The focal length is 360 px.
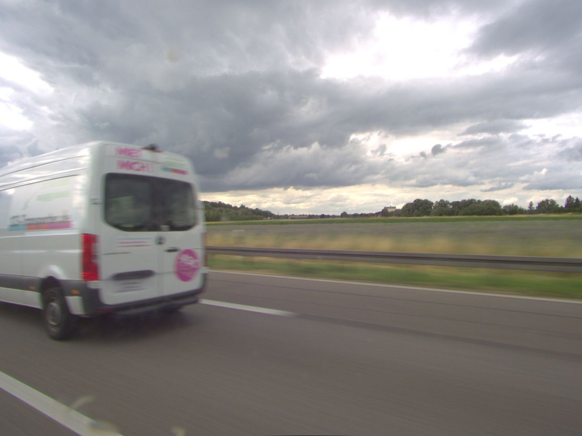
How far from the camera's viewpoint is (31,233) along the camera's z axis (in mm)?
5479

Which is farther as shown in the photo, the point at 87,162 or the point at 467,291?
the point at 467,291

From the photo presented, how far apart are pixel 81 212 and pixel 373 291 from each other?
19.5ft

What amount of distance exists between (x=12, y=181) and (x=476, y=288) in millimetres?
9386

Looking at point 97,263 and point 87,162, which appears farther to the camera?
point 87,162

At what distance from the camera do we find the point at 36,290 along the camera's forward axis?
5.08 meters

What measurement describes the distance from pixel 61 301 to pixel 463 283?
805 cm

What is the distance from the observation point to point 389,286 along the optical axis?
8.81m

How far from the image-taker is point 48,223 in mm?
5091

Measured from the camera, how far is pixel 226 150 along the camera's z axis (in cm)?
535

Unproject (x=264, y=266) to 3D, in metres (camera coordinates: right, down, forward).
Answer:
(-0.87, 1.57, 11.96)

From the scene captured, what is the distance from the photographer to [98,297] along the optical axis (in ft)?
14.3

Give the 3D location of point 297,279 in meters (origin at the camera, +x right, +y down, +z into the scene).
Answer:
(0.19, 1.68, 10.08)

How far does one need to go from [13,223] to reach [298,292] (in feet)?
17.3

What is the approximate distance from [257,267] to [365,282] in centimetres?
411

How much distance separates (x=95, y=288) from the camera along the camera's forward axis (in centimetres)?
477

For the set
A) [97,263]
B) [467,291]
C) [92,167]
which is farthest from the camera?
[467,291]

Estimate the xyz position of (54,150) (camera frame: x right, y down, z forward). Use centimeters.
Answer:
(-342, -94, 538)

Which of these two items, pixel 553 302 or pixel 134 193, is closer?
pixel 134 193

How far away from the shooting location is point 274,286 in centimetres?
888

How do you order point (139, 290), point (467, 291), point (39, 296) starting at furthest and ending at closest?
point (467, 291) → point (39, 296) → point (139, 290)

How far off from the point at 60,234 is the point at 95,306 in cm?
129

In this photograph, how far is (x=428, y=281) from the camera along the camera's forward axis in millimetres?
8879
